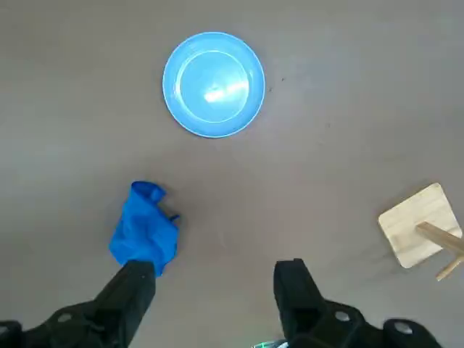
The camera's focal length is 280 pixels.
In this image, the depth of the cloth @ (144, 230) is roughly 23 inches.
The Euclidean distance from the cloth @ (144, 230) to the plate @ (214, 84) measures 13 inches.
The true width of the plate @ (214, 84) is 8 inches.
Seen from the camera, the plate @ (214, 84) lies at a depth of 22 inches.
